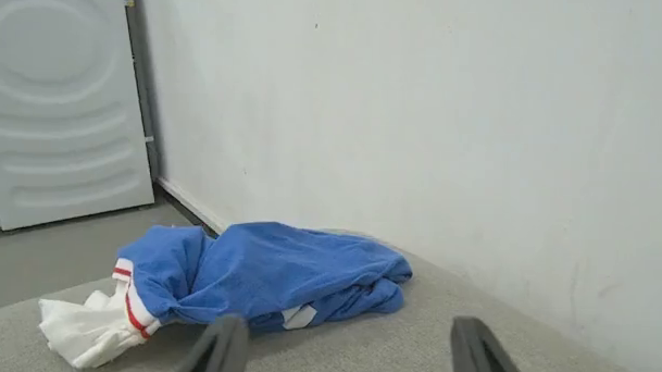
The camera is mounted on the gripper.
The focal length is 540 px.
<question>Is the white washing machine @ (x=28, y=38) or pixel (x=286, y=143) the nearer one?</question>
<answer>pixel (x=286, y=143)</answer>
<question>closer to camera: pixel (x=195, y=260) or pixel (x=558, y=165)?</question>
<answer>pixel (x=195, y=260)</answer>
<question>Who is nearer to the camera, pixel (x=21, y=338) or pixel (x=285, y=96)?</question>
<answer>pixel (x=21, y=338)</answer>
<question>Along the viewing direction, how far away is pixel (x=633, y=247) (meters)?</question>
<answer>0.486</answer>
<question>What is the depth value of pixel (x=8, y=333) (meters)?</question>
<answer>0.430</answer>
